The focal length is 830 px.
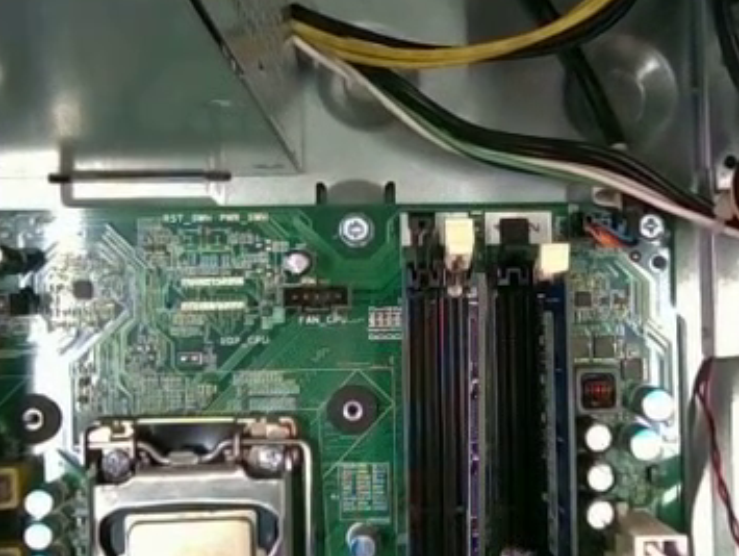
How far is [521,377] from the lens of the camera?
0.623ft

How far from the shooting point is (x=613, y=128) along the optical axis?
208 mm

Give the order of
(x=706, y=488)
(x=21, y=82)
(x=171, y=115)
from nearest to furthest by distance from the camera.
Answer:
(x=21, y=82), (x=171, y=115), (x=706, y=488)

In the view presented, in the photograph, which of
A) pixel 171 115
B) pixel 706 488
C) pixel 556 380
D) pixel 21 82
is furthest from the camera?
pixel 706 488

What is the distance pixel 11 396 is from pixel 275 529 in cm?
7.0

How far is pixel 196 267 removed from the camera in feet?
0.663

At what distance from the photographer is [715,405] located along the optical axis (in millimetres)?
212

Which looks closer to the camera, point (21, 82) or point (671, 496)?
point (21, 82)

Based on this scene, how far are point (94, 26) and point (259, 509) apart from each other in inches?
5.05

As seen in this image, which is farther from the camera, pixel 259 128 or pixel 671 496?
pixel 671 496

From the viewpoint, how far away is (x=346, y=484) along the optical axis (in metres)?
0.199

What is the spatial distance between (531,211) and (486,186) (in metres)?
0.014

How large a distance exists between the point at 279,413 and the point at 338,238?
44 mm

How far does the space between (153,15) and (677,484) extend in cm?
16.2

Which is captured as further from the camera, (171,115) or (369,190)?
(369,190)

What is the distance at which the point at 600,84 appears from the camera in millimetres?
210

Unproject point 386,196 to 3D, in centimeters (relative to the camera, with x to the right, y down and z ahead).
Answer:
(0.5, -2.1, 21.0)

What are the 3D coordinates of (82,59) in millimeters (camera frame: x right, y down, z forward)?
(-38, -29, 111)

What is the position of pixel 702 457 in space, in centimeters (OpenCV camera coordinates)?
(8.7, 4.7, 20.9)

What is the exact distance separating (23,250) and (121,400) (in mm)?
43

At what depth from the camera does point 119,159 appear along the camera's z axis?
0.187 metres

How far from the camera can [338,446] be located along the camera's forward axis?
200 millimetres

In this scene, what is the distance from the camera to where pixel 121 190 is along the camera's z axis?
20.5 centimetres
